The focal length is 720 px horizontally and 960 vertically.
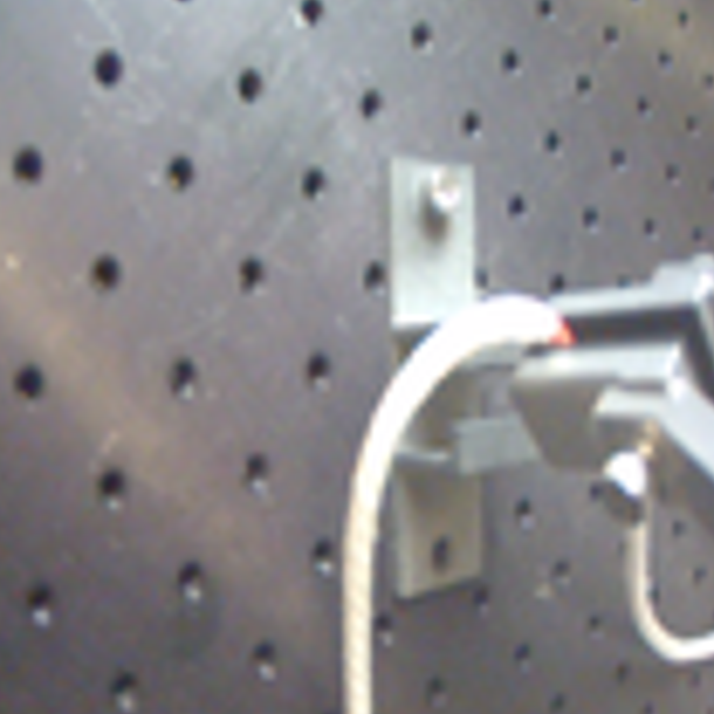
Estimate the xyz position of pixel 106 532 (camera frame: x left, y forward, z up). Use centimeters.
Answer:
(5.3, 14.5, -2.8)

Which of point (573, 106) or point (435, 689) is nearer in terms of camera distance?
point (435, 689)

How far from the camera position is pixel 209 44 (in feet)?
0.52

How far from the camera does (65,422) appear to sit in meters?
0.14

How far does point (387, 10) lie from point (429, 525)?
104mm

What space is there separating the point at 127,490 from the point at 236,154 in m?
0.06

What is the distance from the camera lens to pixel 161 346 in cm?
15.3

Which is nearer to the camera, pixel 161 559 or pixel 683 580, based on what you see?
pixel 161 559

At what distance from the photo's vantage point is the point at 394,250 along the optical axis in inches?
7.18

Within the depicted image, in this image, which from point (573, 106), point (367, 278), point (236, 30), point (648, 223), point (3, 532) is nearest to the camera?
point (3, 532)

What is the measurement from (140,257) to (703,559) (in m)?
0.23

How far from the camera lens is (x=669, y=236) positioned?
25.3 centimetres

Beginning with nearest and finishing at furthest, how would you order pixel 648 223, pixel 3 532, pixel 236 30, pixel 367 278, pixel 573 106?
pixel 3 532 → pixel 236 30 → pixel 367 278 → pixel 573 106 → pixel 648 223

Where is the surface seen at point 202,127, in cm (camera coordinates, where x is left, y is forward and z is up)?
(3.5, 15.8, 3.9)

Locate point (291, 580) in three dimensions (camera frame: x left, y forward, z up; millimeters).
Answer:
(16, 168, -40)

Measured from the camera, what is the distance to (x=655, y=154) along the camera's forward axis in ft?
0.82

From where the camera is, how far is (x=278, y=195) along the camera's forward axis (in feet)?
0.55

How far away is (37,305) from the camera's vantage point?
13.8 centimetres

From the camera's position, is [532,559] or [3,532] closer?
[3,532]

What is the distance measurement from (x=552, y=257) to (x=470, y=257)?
3.7 centimetres

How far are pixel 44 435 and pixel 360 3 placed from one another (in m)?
0.11

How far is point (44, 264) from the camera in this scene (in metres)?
0.14

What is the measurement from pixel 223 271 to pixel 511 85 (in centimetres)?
10.2
